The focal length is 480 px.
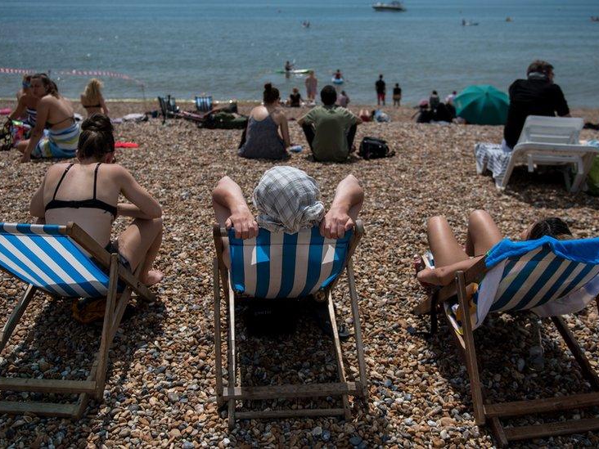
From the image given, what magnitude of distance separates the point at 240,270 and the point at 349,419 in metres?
1.00

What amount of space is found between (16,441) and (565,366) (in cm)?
315

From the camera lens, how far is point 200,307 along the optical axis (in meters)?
3.54

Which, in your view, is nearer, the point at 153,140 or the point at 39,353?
the point at 39,353

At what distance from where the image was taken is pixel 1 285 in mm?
3761

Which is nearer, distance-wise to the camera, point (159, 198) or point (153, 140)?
point (159, 198)

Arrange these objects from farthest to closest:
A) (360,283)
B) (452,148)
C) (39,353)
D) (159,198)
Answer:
(452,148) → (159,198) → (360,283) → (39,353)

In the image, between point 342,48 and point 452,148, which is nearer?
point 452,148

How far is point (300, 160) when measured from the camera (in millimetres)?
7389

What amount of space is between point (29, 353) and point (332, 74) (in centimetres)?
2864

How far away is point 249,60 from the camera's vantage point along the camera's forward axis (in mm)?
34893

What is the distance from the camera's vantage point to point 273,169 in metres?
2.57

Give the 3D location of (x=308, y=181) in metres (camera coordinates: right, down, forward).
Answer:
(0.05, -0.23, 2.52)

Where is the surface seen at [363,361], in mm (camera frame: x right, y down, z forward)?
(362, 771, 2704)

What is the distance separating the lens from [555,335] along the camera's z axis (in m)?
3.29

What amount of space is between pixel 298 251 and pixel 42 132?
596 cm

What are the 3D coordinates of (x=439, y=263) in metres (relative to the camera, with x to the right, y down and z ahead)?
(0.92, 0.26, 3.14)

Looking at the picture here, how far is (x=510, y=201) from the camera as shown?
570 centimetres

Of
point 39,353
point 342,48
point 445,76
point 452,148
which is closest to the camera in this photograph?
point 39,353

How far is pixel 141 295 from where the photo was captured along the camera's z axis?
3363 mm

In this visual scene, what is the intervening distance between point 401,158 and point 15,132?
252 inches

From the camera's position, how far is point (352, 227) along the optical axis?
2.51m

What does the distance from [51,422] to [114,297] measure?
0.70 meters
